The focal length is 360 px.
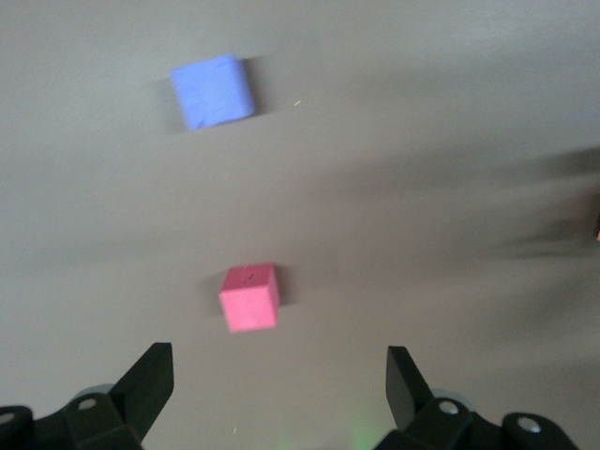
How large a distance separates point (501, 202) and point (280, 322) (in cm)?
33.7

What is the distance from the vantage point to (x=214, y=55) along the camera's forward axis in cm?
39.4

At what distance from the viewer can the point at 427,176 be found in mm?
444

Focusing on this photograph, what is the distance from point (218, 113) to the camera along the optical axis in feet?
1.18

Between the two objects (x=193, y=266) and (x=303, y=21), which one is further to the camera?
(x=193, y=266)

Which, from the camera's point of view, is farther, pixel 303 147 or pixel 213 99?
pixel 303 147

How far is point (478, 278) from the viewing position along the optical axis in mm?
499

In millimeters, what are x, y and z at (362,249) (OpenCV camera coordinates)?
(79, 28, 482)

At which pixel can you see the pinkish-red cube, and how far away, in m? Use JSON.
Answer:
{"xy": [250, 298], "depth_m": 0.442}

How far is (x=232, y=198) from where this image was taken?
0.46m

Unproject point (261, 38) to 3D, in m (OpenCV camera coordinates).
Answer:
(-0.045, -0.204, 0.387)

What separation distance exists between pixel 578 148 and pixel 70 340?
735mm

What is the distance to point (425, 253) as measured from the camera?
0.48 meters

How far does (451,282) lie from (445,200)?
0.12m

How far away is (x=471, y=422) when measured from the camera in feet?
0.33

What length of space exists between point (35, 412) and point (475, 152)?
2.534ft

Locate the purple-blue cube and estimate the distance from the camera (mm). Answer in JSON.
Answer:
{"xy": [213, 91], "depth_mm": 351}

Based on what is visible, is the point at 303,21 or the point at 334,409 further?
the point at 334,409

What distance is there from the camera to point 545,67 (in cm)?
39.8
